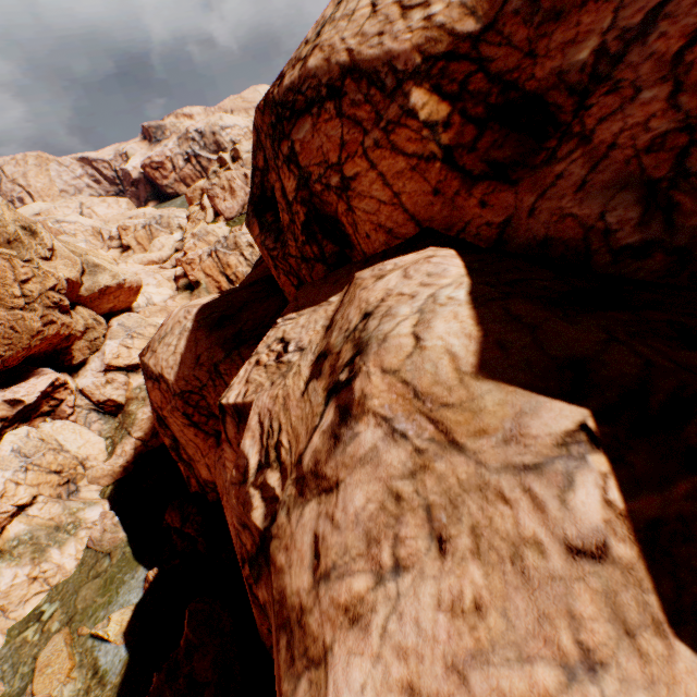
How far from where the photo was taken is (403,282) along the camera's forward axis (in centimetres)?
693

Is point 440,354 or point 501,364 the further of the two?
point 440,354

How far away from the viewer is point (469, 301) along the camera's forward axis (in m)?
5.62

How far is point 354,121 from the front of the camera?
8539mm

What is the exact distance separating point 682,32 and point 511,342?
5.60 metres

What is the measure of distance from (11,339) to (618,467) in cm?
3560

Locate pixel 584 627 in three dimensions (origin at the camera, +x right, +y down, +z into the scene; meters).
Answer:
(2.12, 2.51, 3.13)

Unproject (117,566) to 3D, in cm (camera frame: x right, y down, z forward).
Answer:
(-1539, 1452, 2317)

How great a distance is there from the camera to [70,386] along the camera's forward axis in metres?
32.0

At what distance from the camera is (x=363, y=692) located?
3.69 meters

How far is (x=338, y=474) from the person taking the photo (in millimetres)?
5254

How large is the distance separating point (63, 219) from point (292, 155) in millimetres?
91067

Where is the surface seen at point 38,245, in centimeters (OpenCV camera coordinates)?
(-2634, -875, 2962)

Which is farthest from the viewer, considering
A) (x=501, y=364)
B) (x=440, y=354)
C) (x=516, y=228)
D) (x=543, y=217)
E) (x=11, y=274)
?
(x=11, y=274)

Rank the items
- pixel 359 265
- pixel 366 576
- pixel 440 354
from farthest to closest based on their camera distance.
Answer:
pixel 359 265 > pixel 440 354 > pixel 366 576

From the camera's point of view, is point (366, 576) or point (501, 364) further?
point (501, 364)

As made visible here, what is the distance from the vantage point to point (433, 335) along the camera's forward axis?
17.8 ft

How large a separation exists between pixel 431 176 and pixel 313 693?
9295mm

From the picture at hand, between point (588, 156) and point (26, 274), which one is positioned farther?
point (26, 274)

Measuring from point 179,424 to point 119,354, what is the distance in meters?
22.1

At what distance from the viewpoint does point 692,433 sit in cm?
343

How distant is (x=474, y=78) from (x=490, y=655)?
954cm

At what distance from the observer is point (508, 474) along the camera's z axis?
4027mm
